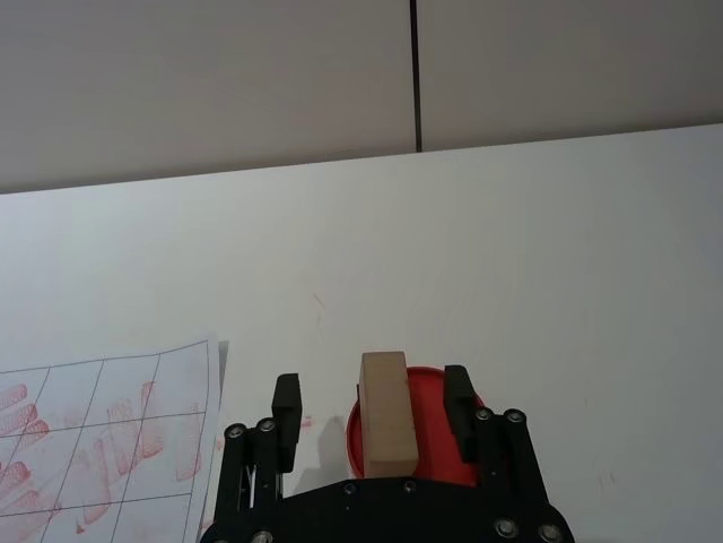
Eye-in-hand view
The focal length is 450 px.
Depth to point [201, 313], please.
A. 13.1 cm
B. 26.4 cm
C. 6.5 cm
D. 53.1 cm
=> B
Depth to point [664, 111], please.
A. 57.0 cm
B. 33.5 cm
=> B
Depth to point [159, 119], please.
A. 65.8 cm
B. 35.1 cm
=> B
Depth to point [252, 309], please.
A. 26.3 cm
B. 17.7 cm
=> A
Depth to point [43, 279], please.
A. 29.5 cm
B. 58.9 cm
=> A
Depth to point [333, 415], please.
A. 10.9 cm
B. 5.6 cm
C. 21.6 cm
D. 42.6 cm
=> C
